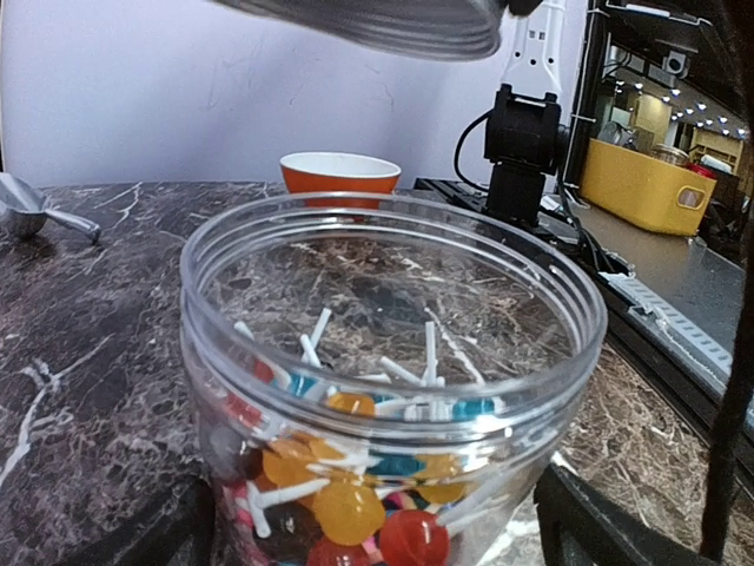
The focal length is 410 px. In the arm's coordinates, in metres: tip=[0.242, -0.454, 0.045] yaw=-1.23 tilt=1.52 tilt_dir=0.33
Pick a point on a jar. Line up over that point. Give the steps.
Jar: at (391, 359)
Spot straight below the gripper: (361, 559)
Offset right in the image ≈ 0.013 m
Offset up in the image ≈ 0.107 m
Image right, in the arm's axes = (cos(yaw), sin(yaw)) = (cos(-1.23), sin(-1.23)) = (0.334, -0.942)
Image up, in the arm's axes = (-sin(yaw), cos(yaw)) = (0.942, 0.334)
Move = offset right * image right + offset up * image up = 0.013 * (0.334, -0.942) + 0.107 * (0.942, 0.334) = (0.105, 0.023) m
Target = tip + move = (0.242, -0.454) + (0.105, 0.023) = (0.347, -0.431) m
Length of the move = sqrt(0.105^2 + 0.023^2) = 0.107 m
Lined up before the move (within 0.02 m)? 0.107 >= 0.02, so no
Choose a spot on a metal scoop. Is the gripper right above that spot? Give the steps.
Metal scoop: at (25, 206)
Spot straight below the gripper: (361, 559)
Offset right in the image ≈ -0.313 m
Offset up in the image ≈ 0.214 m
Image right, in the arm's axes = (cos(yaw), sin(yaw)) = (cos(-1.23), sin(-1.23)) = (0.334, -0.942)
Image up, in the arm's axes = (-sin(yaw), cos(yaw)) = (0.942, 0.334)
Move = offset right * image right + offset up * image up = -0.313 * (0.334, -0.942) + 0.214 * (0.942, 0.334) = (0.097, 0.366) m
Target = tip + move = (0.242, -0.454) + (0.097, 0.366) = (0.339, -0.088) m
Length of the move = sqrt(0.097^2 + 0.366^2) = 0.379 m
Lined up (within 0.02 m)? 0.379 >= 0.02, so no
